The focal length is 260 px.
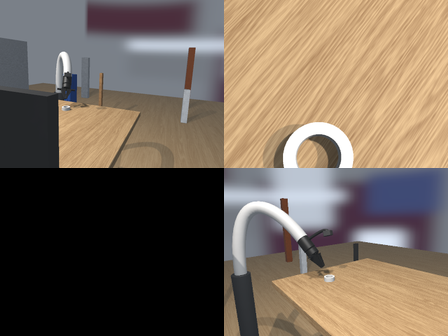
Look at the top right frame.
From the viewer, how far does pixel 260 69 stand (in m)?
0.21

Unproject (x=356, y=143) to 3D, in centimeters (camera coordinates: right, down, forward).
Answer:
(1.6, 4.8, 20.4)

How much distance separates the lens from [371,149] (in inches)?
8.02

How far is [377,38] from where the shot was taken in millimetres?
230

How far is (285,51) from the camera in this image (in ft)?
0.72

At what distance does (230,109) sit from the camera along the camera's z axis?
201 mm

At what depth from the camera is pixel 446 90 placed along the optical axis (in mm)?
224

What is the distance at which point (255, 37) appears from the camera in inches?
8.60

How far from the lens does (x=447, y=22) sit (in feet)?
0.80

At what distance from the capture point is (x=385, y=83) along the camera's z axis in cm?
22.0
